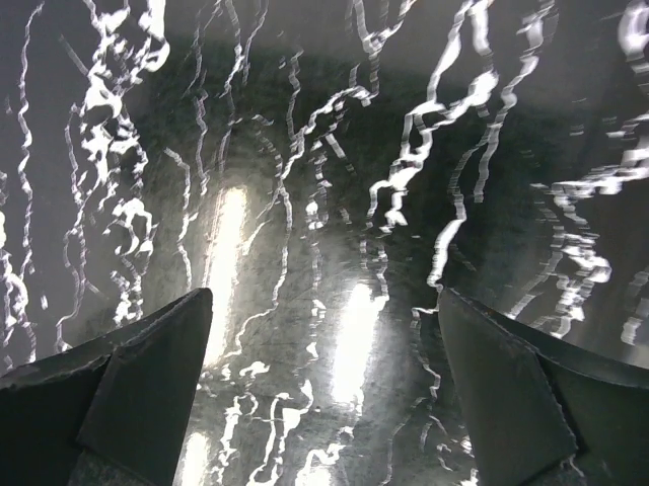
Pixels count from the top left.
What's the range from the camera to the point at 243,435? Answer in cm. About 31.9 centimeters
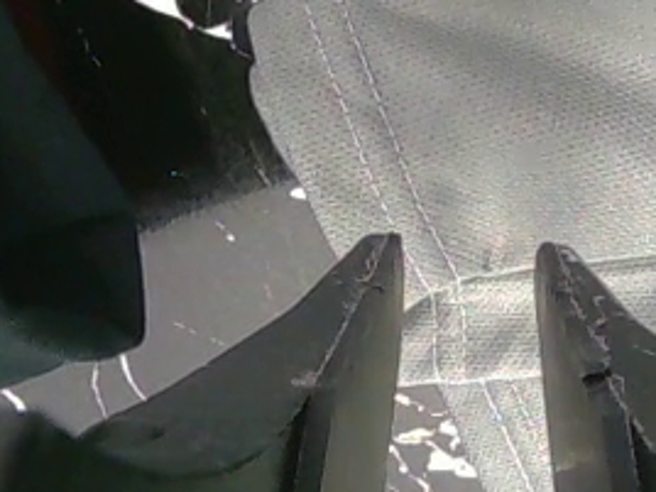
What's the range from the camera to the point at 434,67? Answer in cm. About 16.7 centimeters
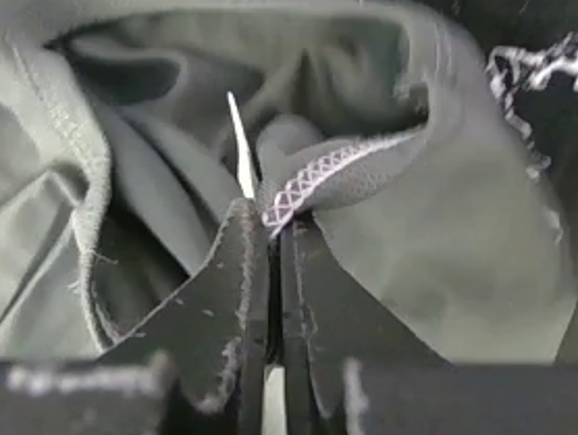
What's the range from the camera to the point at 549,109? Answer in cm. About 26.7 centimeters
